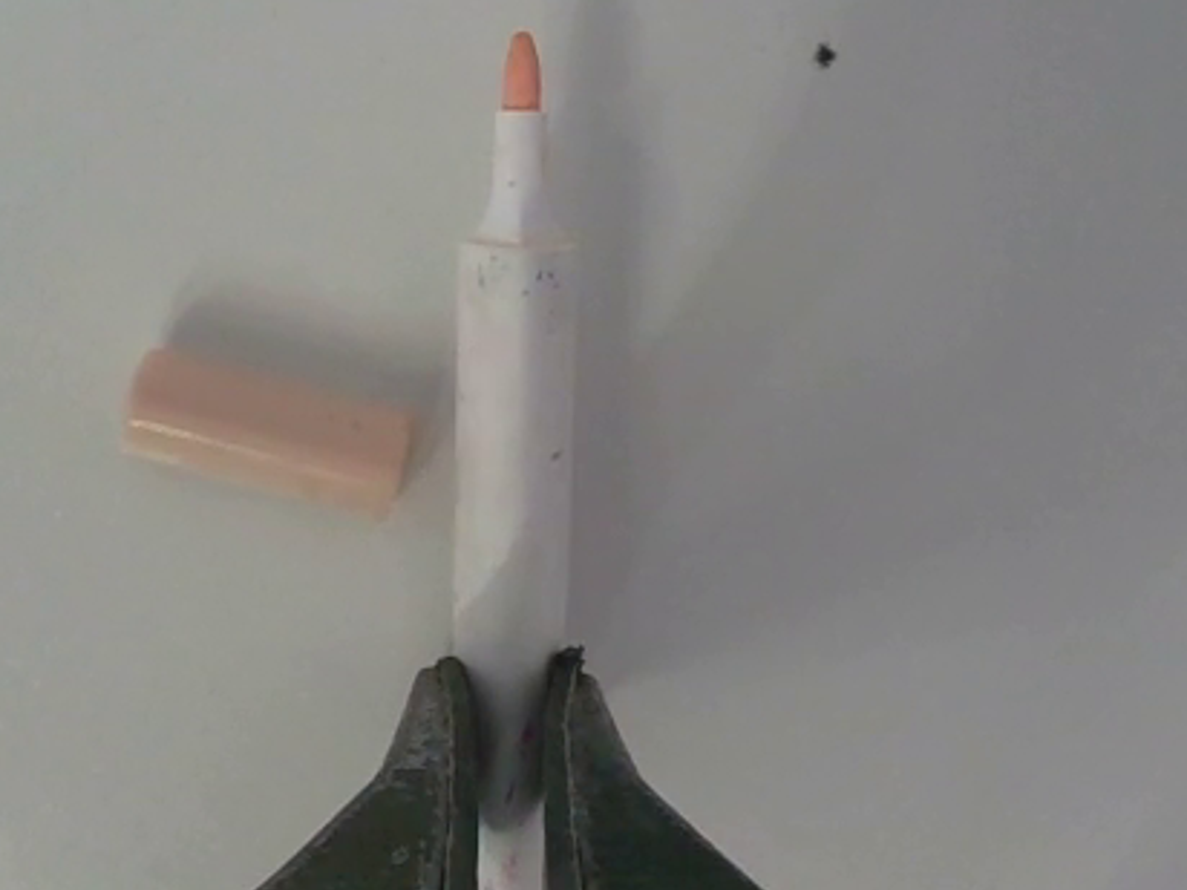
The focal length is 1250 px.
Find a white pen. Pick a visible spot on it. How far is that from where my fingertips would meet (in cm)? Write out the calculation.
Where the fingertips would meet: pixel (515, 692), depth ≈ 14.9 cm
White pen: pixel (514, 260), depth ≈ 12.5 cm
Ahead = object depth − fingertip depth = 12.5 − 14.9 = -2.4 cm
Right of the fingertips ≈ 0.0 cm
Down from the fingertips ≈ -4.6 cm
Straight-line distance = √(ahead² + right² + down²) = √((-2.4)² + 0.0² + (-4.6)²) = 5.2 cm
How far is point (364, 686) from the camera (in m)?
0.15
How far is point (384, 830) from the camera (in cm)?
9.4
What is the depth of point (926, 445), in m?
0.15
